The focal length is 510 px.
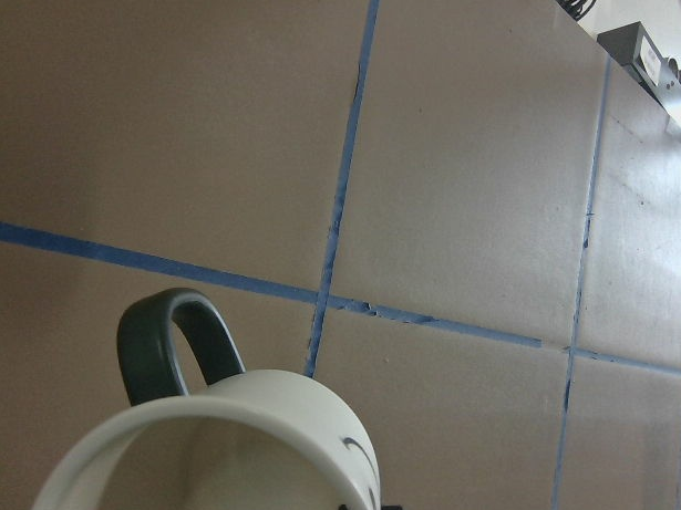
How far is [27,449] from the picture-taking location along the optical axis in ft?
0.93

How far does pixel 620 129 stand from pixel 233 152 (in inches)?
22.74

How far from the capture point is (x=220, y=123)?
1.147ft

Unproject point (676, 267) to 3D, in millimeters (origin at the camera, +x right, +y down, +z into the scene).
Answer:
(537, 20, 825)

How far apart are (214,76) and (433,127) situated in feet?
0.71

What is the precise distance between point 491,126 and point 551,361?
284 mm

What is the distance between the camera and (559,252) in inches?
24.09

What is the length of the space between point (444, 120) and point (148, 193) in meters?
0.29

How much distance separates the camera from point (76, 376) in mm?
298

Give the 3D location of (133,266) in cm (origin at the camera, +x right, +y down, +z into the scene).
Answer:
(-12.8, 0.7, 31.6)

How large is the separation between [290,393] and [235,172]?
0.786ft

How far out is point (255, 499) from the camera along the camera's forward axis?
6.88 inches

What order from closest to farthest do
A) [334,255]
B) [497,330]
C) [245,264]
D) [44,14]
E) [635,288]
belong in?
1. [44,14]
2. [245,264]
3. [334,255]
4. [497,330]
5. [635,288]

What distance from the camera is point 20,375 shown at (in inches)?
11.04

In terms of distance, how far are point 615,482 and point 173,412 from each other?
2.528ft

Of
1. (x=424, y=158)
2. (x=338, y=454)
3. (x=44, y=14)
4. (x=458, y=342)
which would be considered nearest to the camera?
(x=338, y=454)

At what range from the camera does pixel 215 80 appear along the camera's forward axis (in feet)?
1.14

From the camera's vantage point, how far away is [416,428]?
1.545 feet

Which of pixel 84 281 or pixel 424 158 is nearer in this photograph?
pixel 84 281

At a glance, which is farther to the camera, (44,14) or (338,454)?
(44,14)

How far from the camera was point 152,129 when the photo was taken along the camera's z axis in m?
0.32

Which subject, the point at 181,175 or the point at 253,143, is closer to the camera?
the point at 181,175

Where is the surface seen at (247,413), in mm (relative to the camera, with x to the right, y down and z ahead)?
(-23, 38, 124)
